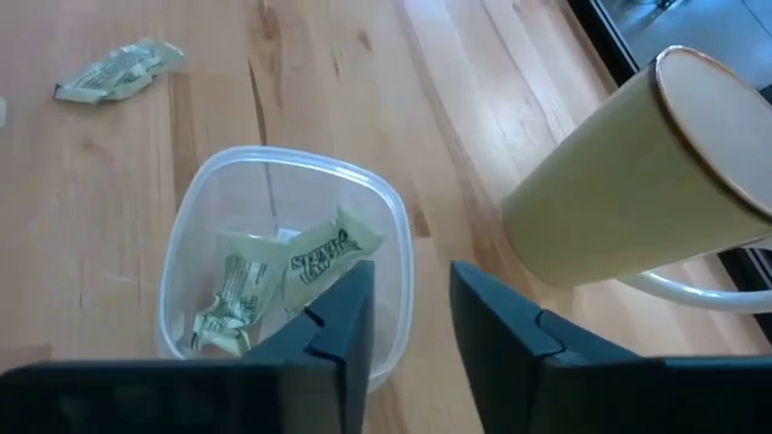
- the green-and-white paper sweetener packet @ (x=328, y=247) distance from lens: 7 inches.
